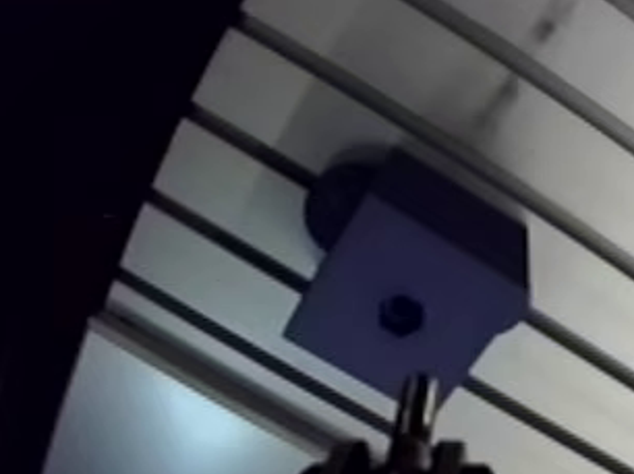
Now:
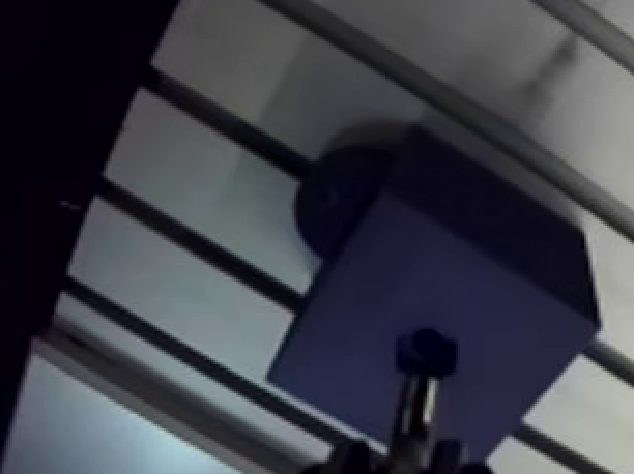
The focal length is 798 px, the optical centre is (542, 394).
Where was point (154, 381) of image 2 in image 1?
[188, 354]
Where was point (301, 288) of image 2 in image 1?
[308, 275]
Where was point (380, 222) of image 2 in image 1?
[366, 216]
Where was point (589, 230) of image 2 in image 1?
[530, 225]
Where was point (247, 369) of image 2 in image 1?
[265, 341]
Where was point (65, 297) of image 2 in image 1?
[117, 284]
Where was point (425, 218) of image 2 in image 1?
[398, 212]
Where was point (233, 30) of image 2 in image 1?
[256, 74]
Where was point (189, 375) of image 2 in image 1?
[217, 348]
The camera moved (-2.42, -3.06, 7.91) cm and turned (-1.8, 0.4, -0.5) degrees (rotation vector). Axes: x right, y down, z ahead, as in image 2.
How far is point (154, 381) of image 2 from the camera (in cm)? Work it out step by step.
In image 1: (188, 354)
Lens distortion: too large to triangulate
Depth by eye ≈ 32.1 cm
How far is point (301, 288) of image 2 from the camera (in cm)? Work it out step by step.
In image 1: (308, 275)
Lens distortion: too large to triangulate
Depth by eye ≈ 29.8 cm
